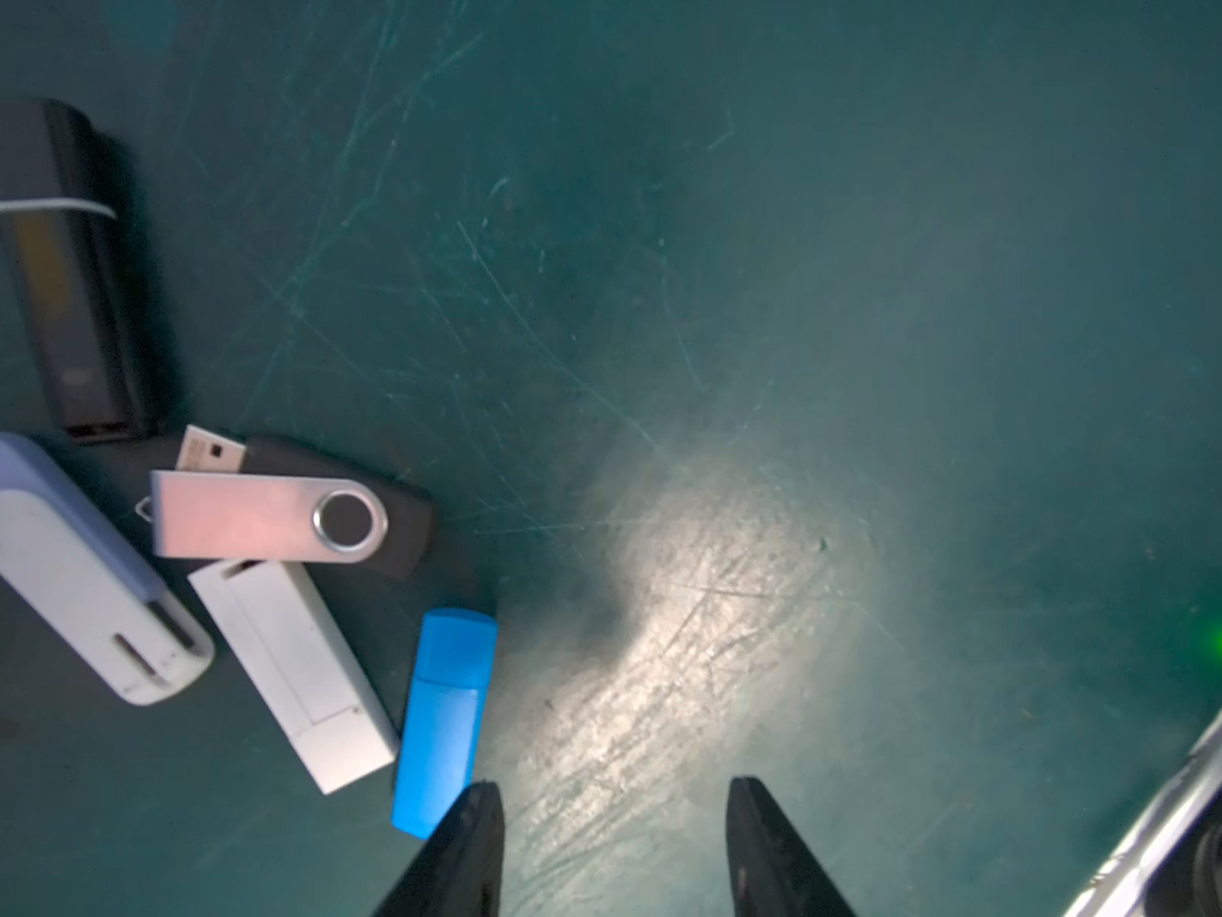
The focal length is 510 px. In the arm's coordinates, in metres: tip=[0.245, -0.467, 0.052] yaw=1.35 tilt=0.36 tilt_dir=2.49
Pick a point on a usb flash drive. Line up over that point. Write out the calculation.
Usb flash drive: pixel (135, 660)
Going straight down, the gripper lands at: (598, 668)
Error right in the image ≈ -0.099 m
Error up in the image ≈ 0.014 m
Image right, in the arm's axes = (cos(yaw), sin(yaw)) = (cos(1.35), sin(1.35)) = (0.219, 0.976)
Image up, in the arm's axes = (-sin(yaw), cos(yaw)) = (-0.976, 0.219)
Move = error right × image right + error up × image up = -0.099 × (0.219, 0.976) + 0.014 × (-0.976, 0.219) = (-0.035, -0.094) m
Target = tip + move = (0.245, -0.467) + (-0.035, -0.094) = (0.210, -0.561) m
Distance to move = √((-0.035)² + (-0.094)²) = 0.100 m
Already lined up (within 0.02 m)? 0.100 ≥ 0.02, so no
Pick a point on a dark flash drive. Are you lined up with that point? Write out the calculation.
Dark flash drive: pixel (39, 138)
Going straight down, the gripper lands at: (598, 668)
Error right in the image ≈ -0.101 m
Error up in the image ≈ 0.108 m
Image right, in the arm's axes = (cos(yaw), sin(yaw)) = (cos(1.35), sin(1.35)) = (0.219, 0.976)
Image up, in the arm's axes = (-sin(yaw), cos(yaw)) = (-0.976, 0.219)
Move = error right × image right + error up × image up = -0.101 × (0.219, 0.976) + 0.108 × (-0.976, 0.219) = (-0.128, -0.075) m
Target = tip + move = (0.245, -0.467) + (-0.128, -0.075) = (0.117, -0.542) m
Distance to move = √((-0.128)² + (-0.075)²) = 0.148 m
Lined up (within 0.02 m)? 0.148 ≥ 0.02, so no
